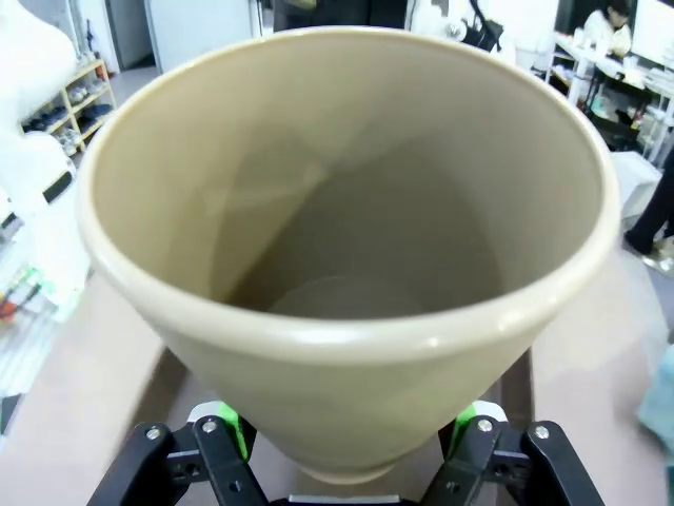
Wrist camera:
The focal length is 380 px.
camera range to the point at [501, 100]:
9 centimetres
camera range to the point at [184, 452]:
9 centimetres
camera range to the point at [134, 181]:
8 centimetres
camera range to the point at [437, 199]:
12 centimetres
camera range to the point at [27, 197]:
39 centimetres
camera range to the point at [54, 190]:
42 centimetres
